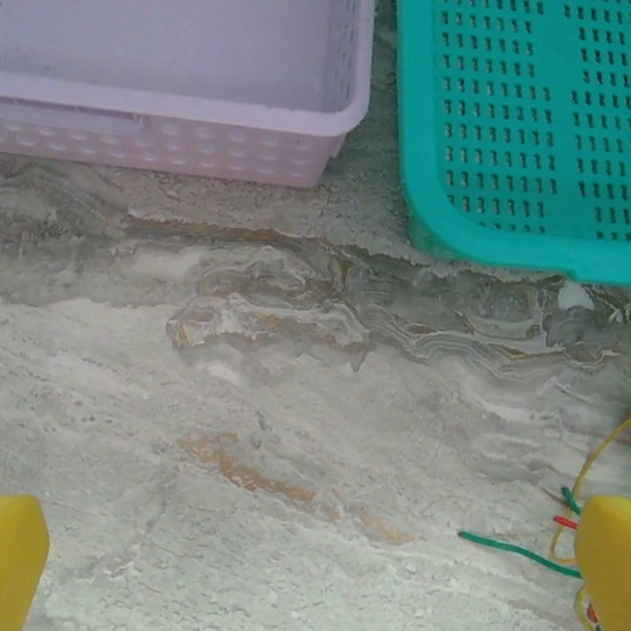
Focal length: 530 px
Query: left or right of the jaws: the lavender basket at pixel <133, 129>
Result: left
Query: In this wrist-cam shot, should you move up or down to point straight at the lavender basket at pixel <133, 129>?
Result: up
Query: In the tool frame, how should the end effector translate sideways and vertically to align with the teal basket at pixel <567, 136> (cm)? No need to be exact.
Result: 15 right, then 4 up
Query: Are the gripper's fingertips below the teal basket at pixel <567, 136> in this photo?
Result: yes
